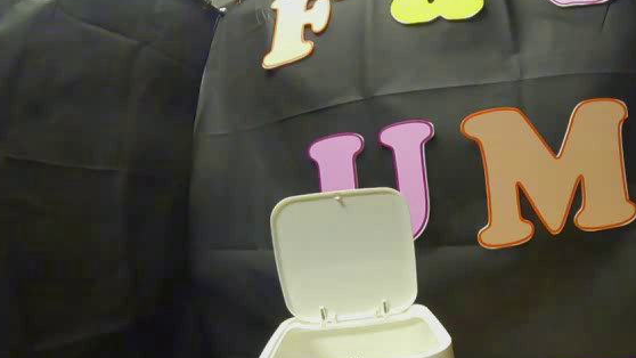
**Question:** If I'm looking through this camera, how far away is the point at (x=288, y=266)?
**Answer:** 46.5 cm.

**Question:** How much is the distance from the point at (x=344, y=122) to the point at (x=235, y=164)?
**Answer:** 35.1 cm.

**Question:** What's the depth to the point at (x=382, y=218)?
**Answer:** 45.8 cm.

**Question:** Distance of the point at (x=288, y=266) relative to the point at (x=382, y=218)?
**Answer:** 14.4 cm.

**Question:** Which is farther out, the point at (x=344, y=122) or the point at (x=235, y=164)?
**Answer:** The point at (x=235, y=164).

